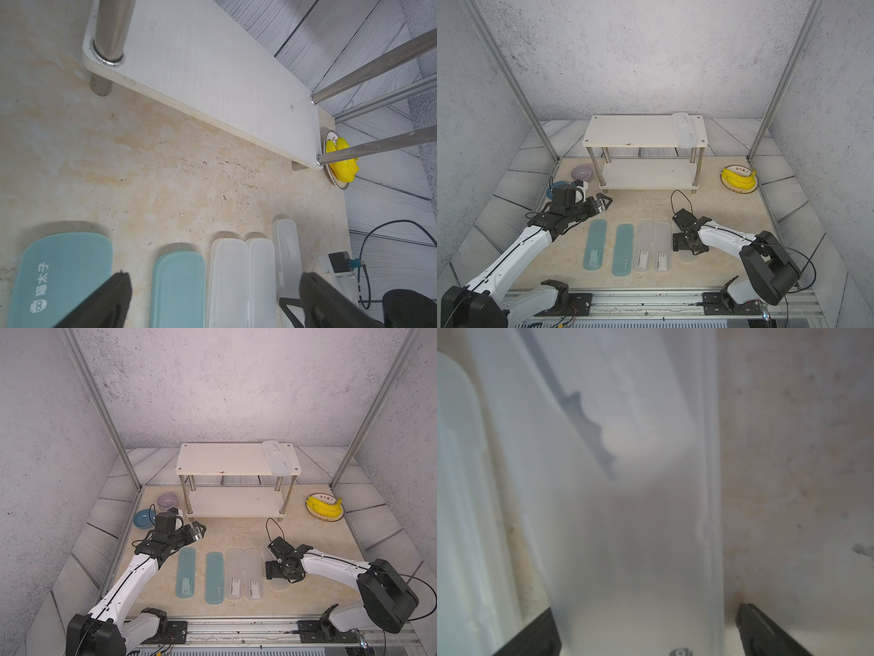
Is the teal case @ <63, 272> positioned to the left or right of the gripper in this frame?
Left, no doubt.
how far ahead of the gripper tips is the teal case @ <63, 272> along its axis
Looks like 54 millimetres.
